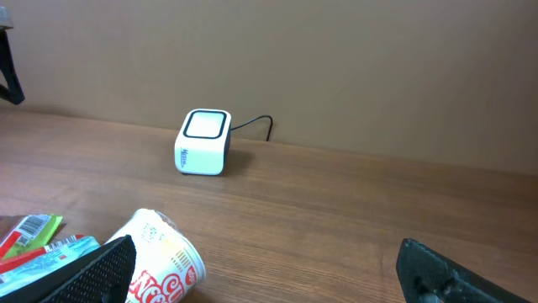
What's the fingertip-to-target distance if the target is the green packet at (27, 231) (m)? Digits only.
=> 0.370
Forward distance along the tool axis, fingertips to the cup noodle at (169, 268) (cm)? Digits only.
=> 9.2
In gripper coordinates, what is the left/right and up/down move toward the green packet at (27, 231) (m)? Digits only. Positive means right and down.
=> -0.286, 0.150
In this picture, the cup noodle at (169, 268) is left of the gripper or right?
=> left
